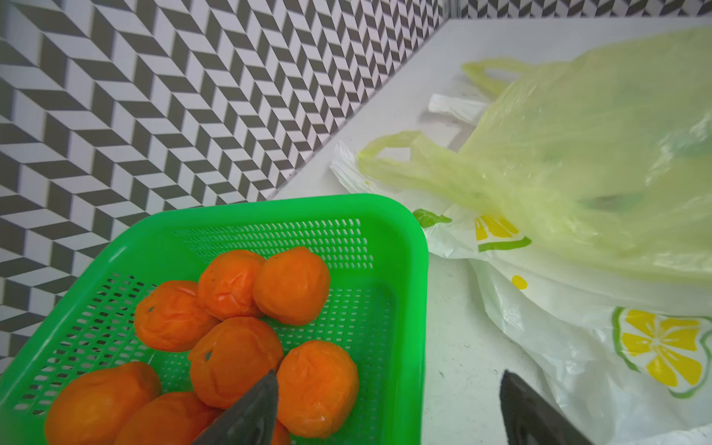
Q: If the arm jogs its gripper a bit to the right in the camera image, does that move it toward or away from the orange at x=293, y=279?
A: Away from.
Q: Which way should the white bag at x=614, y=334 slide to reach the nearer side edge of the photo, left or right?
A: Right.
